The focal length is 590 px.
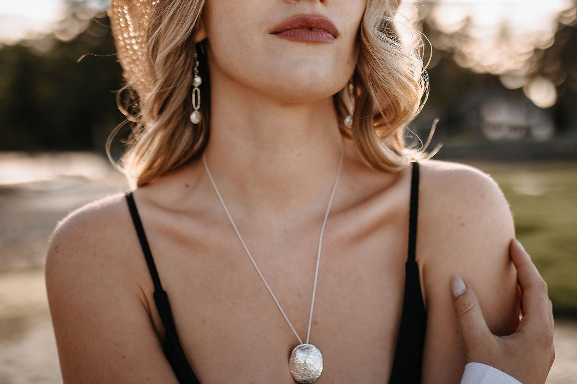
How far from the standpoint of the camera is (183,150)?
2.44 m

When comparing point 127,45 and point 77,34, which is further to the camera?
point 77,34

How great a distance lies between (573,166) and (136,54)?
29.9 m

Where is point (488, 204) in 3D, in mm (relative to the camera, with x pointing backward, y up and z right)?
(-2027, -42, 679)

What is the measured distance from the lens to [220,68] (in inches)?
90.4

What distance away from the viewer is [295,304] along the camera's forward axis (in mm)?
2039

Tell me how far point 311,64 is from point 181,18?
61 centimetres

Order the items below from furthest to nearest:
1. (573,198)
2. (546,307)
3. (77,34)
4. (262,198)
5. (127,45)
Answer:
(77,34)
(573,198)
(127,45)
(262,198)
(546,307)

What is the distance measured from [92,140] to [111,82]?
8.56 meters

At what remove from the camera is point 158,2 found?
2332mm

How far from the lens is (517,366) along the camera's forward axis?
5.61 feet

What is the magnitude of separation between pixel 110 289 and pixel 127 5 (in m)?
1.24

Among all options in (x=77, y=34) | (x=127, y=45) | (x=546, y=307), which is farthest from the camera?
(x=77, y=34)

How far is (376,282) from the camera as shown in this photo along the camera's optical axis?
2043 millimetres

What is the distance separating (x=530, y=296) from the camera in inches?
72.0

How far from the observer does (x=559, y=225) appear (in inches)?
423

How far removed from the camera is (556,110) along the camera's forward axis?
51412 mm

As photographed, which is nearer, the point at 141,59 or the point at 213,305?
the point at 213,305

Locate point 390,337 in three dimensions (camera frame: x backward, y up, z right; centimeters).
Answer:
(-196, -47, 33)

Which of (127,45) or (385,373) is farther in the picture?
(127,45)

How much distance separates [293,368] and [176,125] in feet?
3.69

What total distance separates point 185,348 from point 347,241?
66 cm

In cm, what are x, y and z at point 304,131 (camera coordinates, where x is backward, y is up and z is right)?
(-222, 23, 6)
